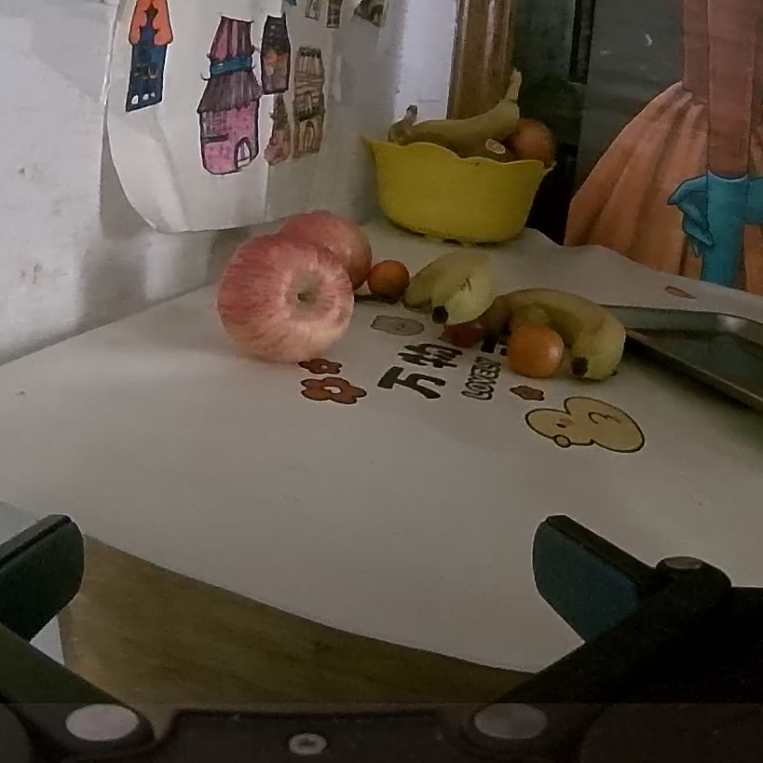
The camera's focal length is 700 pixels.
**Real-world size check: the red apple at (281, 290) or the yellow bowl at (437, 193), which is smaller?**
the red apple

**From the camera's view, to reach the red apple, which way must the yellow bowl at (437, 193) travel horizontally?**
left

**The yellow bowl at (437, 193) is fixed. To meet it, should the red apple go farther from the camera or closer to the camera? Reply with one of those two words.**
farther

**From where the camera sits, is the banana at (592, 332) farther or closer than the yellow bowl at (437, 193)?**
closer

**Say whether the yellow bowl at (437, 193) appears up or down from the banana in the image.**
up

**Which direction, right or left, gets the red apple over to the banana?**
right

